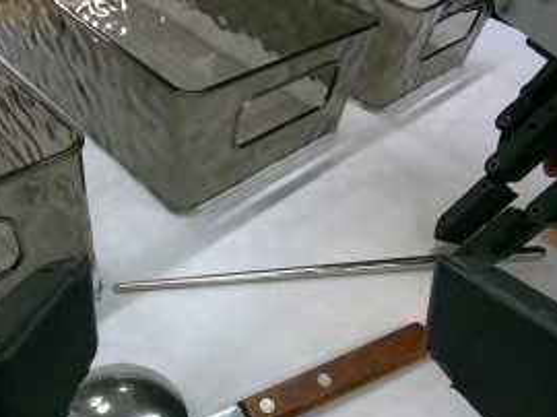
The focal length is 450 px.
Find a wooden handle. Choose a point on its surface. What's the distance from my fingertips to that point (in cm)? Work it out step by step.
Where the fingertips would meet: at (267, 274), depth ≈ 11.2 cm
Wooden handle: at (392, 351), depth ≈ 19.7 cm
Forward = object depth − fingertip depth = 19.7 − 11.2 = 8.5 cm
Right of the fingertips ≈ 6.4 cm
Down from the fingertips ≈ 4.0 cm
Distance = √(forward² + right² + down²) = √(8.5² + 6.4² + 4.0²) = 11.4 cm
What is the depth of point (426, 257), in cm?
24.5
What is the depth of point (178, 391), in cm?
17.9
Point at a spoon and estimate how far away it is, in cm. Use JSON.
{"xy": [128, 407], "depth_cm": 16.7}
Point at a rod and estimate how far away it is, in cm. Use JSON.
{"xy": [316, 273], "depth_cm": 23.2}
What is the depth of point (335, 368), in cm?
18.8
